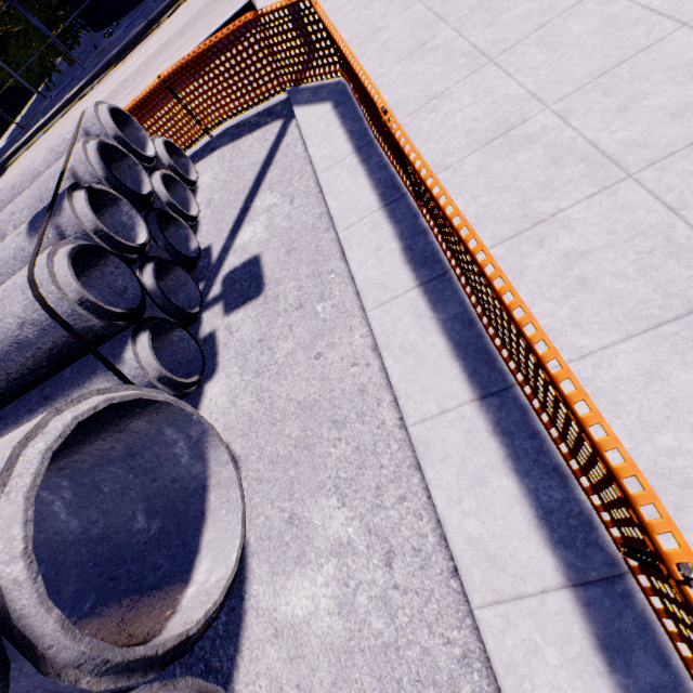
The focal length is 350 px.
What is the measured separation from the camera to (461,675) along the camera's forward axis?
7.38 feet

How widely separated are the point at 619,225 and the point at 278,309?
11.4 ft

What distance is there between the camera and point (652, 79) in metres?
3.14

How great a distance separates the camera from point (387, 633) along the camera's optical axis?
2518 millimetres

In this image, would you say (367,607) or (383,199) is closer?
(367,607)

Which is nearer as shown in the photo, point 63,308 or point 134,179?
point 63,308

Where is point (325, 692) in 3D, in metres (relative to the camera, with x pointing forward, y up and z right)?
(2.54, -2.54, -0.16)

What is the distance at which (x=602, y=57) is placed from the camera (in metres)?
3.48

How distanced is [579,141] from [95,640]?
524 cm

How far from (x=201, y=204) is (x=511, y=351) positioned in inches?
240

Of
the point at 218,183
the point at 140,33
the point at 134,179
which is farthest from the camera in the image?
the point at 140,33

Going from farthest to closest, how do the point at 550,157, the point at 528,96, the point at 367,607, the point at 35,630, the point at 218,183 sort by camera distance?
the point at 218,183
the point at 528,96
the point at 550,157
the point at 367,607
the point at 35,630

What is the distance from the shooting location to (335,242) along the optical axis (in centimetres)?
439

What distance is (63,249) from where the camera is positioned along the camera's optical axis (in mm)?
3520

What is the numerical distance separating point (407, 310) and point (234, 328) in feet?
8.00

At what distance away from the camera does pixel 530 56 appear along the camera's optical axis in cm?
394

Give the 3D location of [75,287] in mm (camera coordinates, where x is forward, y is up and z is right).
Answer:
(3393, 578, -2656)

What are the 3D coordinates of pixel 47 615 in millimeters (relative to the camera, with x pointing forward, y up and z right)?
(1844, -1432, -1593)

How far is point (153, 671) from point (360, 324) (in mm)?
3106

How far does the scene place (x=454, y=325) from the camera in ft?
10.1

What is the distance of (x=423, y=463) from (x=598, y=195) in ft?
8.84

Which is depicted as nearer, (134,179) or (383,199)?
(383,199)

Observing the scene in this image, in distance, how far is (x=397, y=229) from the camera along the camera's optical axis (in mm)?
3811
